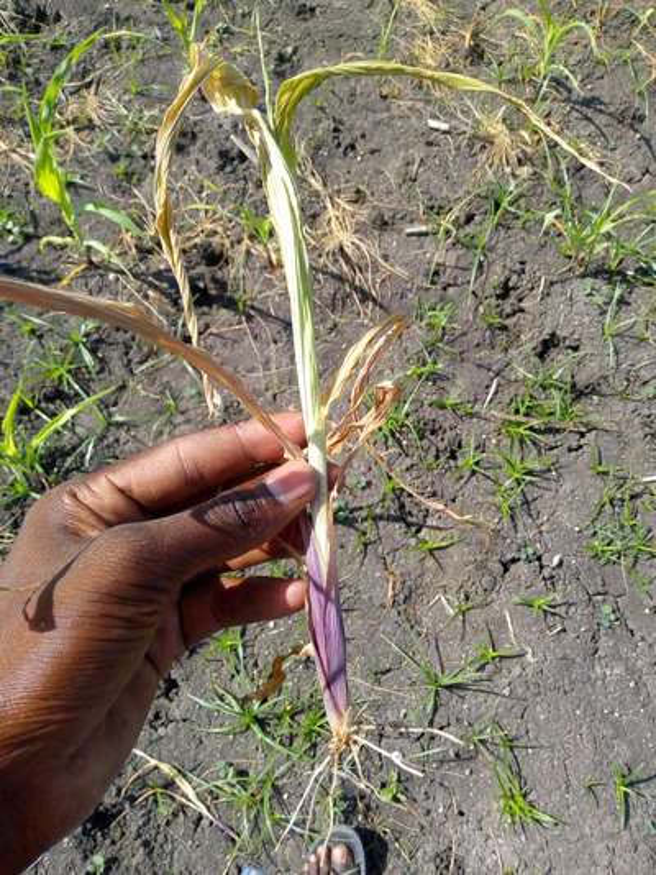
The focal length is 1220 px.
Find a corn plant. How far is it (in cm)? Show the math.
Position in the image: (48, 153)
Endpoints: (58, 64), (79, 243)
Size in the image = sqrt((79 - 58)^2 + (243 - 64)^2) = 180 px
Actual size ≈ 27.0 cm
Distance from the camera = focal length * actual size / size in the image = 1220 * 27.0 / 180 = 183.0 cm
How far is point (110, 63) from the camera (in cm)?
221.1
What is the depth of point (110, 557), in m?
1.41
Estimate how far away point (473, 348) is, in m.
1.97
